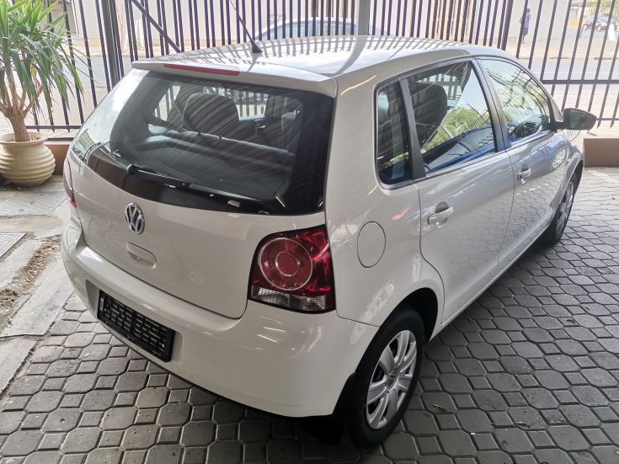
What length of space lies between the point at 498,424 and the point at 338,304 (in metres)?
1.24

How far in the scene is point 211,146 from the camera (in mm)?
2043

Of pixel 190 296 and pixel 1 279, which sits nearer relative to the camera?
pixel 190 296

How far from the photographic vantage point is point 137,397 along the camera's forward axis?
255 centimetres

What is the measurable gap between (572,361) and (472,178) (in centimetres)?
129

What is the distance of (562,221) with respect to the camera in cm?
429

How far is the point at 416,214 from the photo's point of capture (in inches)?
83.7

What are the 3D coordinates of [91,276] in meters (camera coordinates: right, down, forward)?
(-0.97, 0.20, 2.26)

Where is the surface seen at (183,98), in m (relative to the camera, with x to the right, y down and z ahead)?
(-0.55, -0.58, 2.22)

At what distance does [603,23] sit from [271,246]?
3559cm

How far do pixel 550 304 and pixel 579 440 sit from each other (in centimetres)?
126

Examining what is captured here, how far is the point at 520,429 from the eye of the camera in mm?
2455

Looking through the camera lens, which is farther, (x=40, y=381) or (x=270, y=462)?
(x=40, y=381)

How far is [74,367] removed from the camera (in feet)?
9.03

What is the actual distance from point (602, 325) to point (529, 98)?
4.97 ft

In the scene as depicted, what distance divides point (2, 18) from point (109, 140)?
333cm

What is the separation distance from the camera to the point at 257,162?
1.89 m

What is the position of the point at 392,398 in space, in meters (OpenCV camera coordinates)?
(0.37, 0.75, 2.32)

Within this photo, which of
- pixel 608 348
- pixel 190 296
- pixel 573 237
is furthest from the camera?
pixel 573 237

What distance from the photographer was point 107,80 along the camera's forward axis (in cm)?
581

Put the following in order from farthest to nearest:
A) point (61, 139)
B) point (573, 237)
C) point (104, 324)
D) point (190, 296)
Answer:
point (61, 139)
point (573, 237)
point (104, 324)
point (190, 296)

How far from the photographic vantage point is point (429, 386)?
8.94ft

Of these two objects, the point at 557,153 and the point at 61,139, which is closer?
the point at 557,153
